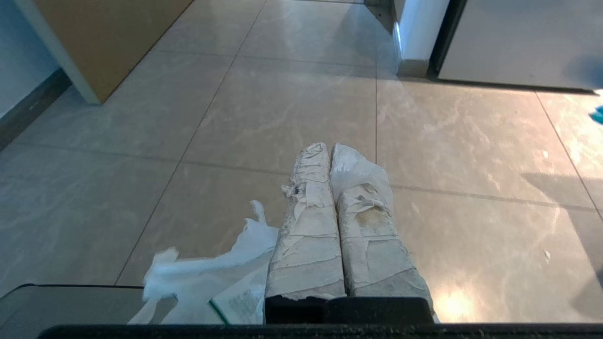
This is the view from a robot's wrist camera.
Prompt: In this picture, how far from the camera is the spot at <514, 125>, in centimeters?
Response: about 109.1 cm

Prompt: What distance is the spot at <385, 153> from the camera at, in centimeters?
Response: about 100.4 cm

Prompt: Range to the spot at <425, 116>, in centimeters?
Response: about 112.2 cm

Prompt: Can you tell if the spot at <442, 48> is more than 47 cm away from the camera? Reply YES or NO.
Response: YES

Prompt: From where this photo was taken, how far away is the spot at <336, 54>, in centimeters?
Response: about 138.8 cm

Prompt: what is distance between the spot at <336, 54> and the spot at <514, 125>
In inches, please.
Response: about 30.5 in

